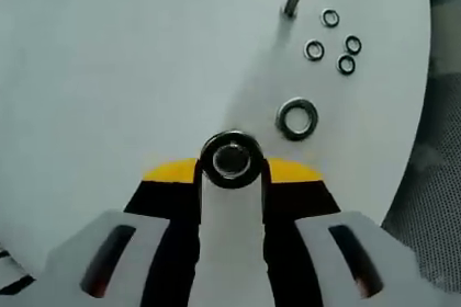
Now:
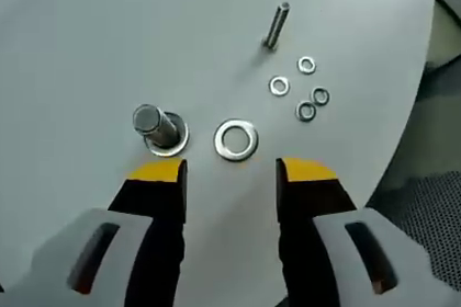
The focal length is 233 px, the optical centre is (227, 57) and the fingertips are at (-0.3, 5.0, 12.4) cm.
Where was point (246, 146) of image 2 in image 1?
[307, 121]
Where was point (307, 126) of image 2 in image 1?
[351, 78]
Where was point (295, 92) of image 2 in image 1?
[330, 49]
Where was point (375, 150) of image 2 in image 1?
[412, 79]
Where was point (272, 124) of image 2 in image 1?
[320, 89]
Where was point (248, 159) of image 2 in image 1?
[313, 132]
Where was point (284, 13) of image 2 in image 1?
out of view
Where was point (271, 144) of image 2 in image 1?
[327, 108]
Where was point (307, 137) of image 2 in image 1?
[354, 90]
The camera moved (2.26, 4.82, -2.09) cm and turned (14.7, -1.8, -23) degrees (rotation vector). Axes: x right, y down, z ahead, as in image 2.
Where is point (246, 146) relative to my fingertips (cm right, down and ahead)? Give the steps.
Same point in image 1: (307, 121)
Lens distortion: small
With the camera's turn undone = (307, 121) rotated by (-14.7, 1.8, 23) degrees = (277, 225)
Shift in y = 225 - 146 = 79 px
Pixels from centre = 225 - 57 = 168 px
Depth = (focal length * move down - pixels from centre * move ahead) / shift = (233 * 4.82 - 168 * (-2.09)) / 79 = (1123.06 - (-351.12)) / 79 = 1474.18 / 79 = 18.7 cm
Right of the camera ≈ 1.6 cm
Down from the camera ≈ 7.5 cm
Offset = (right, down, depth) - fingertips = (1.6, 7.5, 18.7) - (-0.3, 5.0, 12.4) = (1.9, 2.5, 6.3) cm
Between the fingers? no
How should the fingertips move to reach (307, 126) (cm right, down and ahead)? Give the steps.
Same point in image 1: (351, 78)
Lens distortion: significant, but it mostly cancels in the depth
With the camera's turn undone = (351, 78) rotated by (-14.7, 1.8, 23) degrees = (339, 196)
Shift in y = 196 - 126 = 70 px
Pixels from centre = 196 - 57 = 139 px
Depth = (focal length * move down - pixels from centre * move ahead) / shift = (233 * 4.82 - 139 * (-2.09)) / 70 = (1123.06 - (-290.51)) / 70 = 1413.57 / 70 = 20.2 cm
Right of the camera ≈ 7.5 cm
Down from the camera ≈ 6.4 cm
Offset = (right, down, depth) - fingertips = (7.5, 6.4, 20.2) - (-0.3, 5.0, 12.4) = (7.8, 1.4, 7.8) cm
Between the fingers? no
